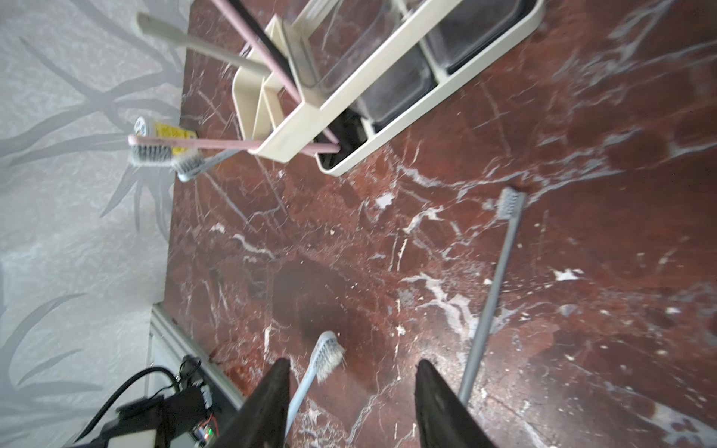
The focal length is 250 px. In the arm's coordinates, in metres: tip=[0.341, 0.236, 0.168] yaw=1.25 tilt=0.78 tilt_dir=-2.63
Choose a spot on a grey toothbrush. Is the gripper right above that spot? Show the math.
Grey toothbrush: at (148, 25)
Going straight down, the gripper lands at: (457, 291)
Error right in the image ≈ -0.120 m
Error up in the image ≈ 0.157 m
Image right, in the arm's axes = (cos(yaw), sin(yaw)) = (cos(1.25), sin(1.25)) = (0.315, 0.949)
Image up, in the arm's axes = (-sin(yaw), cos(yaw)) = (-0.949, 0.315)
Move = error right × image right + error up × image up = -0.120 × (0.315, 0.949) + 0.157 × (-0.949, 0.315) = (-0.187, -0.064) m
Goal = tip + move = (0.341, 0.236) + (-0.187, -0.064) = (0.154, 0.172) m
Length of the move = √((-0.187)² + (-0.064)²) = 0.198 m
Lined up (within 0.02 m)? 0.198 ≥ 0.02, so no
